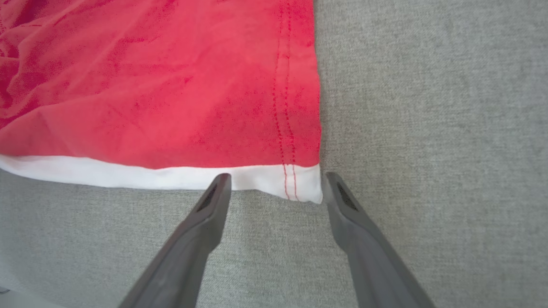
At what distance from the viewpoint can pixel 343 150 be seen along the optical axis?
0.108 m

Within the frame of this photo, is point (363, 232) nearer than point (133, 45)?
Yes

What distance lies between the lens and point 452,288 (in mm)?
90

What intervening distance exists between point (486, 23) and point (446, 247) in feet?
0.334

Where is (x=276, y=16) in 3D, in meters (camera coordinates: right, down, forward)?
(0.001, -0.072, 0.122)

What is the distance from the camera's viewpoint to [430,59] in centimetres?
10.3

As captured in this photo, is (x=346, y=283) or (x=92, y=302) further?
(x=92, y=302)

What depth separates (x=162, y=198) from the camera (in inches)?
5.46

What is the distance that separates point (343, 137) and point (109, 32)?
17.8cm

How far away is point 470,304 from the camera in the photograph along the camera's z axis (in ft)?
0.288

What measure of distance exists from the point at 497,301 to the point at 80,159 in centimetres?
23.1

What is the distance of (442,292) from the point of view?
91mm

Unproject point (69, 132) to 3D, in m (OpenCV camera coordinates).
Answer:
(-0.124, -0.013, 0.144)

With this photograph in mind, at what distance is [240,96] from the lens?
0.112m

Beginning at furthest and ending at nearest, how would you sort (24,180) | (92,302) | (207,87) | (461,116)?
(24,180), (92,302), (207,87), (461,116)

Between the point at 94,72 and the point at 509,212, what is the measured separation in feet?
0.797

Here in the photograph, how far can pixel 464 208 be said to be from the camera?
89mm

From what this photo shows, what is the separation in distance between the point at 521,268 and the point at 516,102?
0.067 meters

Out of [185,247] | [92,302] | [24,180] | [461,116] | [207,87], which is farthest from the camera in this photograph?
[24,180]

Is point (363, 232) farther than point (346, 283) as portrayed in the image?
No

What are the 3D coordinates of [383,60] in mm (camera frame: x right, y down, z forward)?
(53, -45, 110)

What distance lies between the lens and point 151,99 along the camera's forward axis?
138 mm

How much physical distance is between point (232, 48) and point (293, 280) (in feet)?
0.383
